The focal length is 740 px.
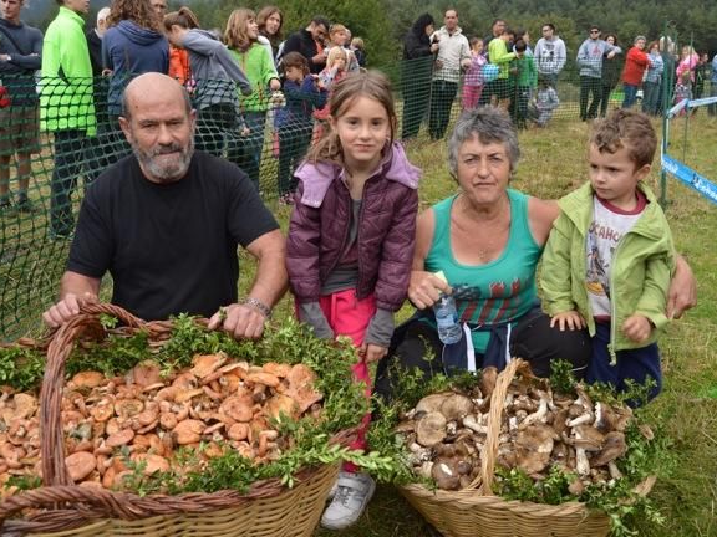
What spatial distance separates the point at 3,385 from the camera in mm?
2565

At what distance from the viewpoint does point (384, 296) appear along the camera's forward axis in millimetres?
3321

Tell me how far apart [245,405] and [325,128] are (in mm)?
2029

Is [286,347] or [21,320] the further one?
[21,320]

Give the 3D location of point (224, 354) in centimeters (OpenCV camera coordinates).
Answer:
(-48, 31, 266)

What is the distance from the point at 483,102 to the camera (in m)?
15.3

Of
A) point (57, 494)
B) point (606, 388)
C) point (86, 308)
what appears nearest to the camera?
point (57, 494)

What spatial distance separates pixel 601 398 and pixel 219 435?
154cm

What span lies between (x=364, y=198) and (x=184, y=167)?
0.80m

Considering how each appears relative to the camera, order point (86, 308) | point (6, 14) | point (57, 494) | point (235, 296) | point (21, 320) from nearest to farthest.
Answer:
point (57, 494) < point (86, 308) < point (235, 296) < point (21, 320) < point (6, 14)

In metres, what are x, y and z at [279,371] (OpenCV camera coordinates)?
(-0.27, 0.35, 2.55)

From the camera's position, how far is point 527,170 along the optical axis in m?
10.6

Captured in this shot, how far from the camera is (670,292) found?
3353mm

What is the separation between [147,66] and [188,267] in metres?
3.98

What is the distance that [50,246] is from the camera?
6347mm

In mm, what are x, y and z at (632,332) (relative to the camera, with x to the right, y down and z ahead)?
(1196, 279, 3205)

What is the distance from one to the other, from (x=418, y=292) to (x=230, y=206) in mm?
952

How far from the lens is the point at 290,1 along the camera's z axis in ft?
197

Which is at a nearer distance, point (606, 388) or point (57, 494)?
point (57, 494)

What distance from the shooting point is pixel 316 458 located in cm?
214

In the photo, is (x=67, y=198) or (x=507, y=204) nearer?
(x=507, y=204)

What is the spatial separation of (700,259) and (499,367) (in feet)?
14.4

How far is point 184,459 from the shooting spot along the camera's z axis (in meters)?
2.16
